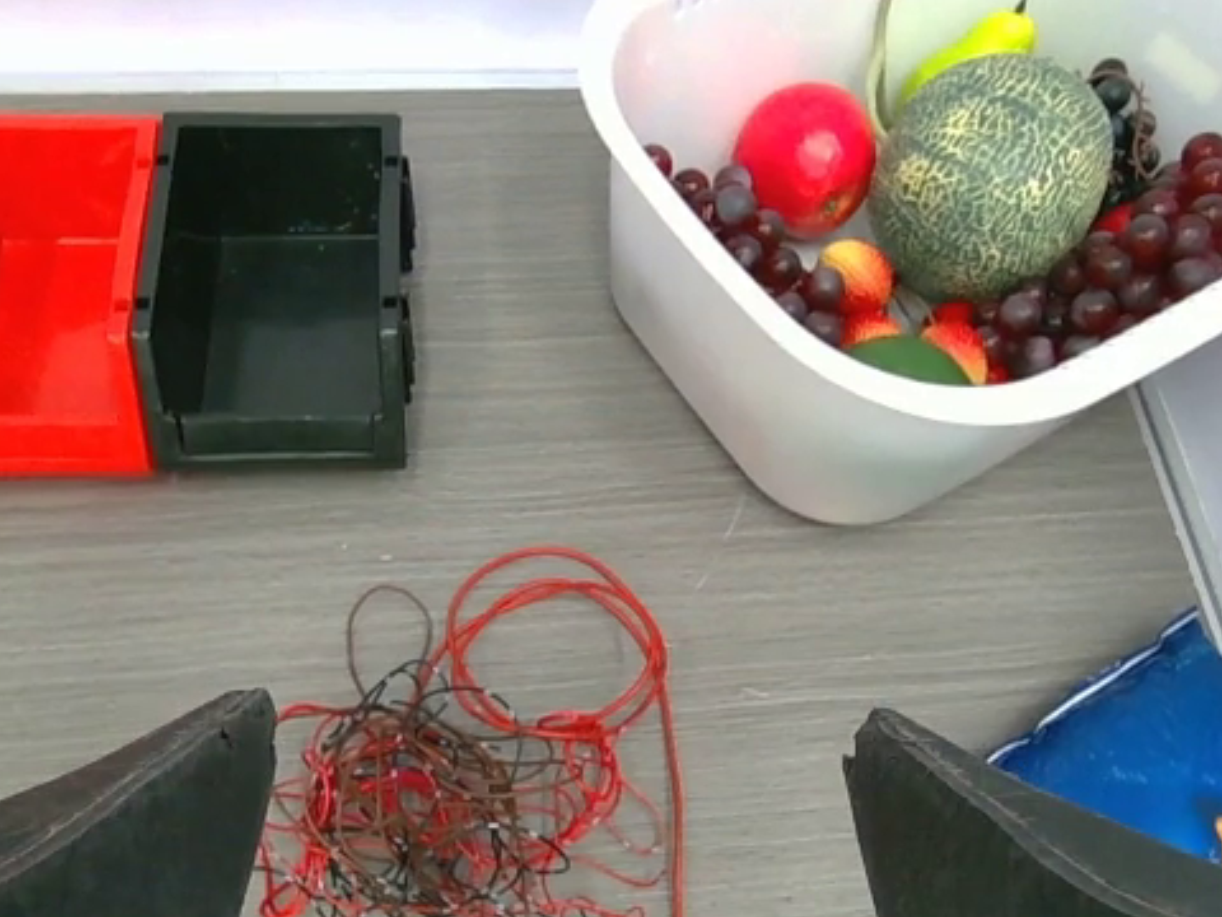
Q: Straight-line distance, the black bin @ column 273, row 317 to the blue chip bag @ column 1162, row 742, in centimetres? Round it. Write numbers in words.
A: forty-nine centimetres
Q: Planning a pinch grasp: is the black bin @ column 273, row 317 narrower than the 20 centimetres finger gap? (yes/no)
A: yes
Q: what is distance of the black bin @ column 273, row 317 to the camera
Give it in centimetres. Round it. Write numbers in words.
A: fifty-four centimetres
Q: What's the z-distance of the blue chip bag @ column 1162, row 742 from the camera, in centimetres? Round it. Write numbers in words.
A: forty-four centimetres
